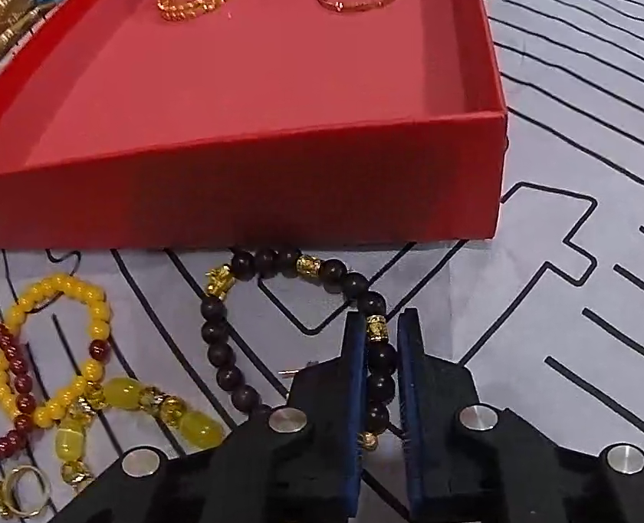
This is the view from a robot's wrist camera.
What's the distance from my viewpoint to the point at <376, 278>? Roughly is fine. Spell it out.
fifteen centimetres
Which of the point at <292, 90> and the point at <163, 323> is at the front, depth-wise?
the point at <163, 323>
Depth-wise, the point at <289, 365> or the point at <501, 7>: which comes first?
the point at <289, 365>
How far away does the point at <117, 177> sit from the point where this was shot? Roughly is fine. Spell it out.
thirteen centimetres
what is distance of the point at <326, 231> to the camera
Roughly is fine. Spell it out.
fourteen centimetres
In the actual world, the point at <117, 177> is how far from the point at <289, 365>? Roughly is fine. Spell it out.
eight centimetres
